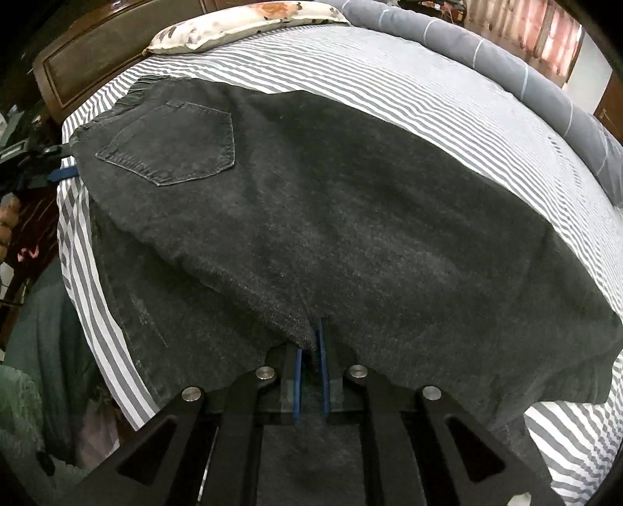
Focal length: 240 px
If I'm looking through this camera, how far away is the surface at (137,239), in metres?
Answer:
roughly 0.155 metres
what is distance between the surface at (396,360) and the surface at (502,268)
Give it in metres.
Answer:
roughly 0.098 metres
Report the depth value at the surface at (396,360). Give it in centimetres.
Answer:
roughly 12.6 centimetres
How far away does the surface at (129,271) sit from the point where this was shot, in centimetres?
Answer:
roughly 14.8 centimetres
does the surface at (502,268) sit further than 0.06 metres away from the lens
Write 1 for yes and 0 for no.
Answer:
1
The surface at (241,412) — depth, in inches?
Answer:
roughly 2.3 inches
